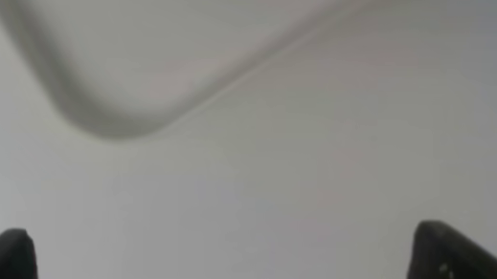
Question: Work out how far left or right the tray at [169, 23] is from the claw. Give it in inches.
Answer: 0.6 inches to the left, more or less.

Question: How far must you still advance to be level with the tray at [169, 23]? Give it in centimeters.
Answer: Roughly 11.3 centimeters ahead of the tips.

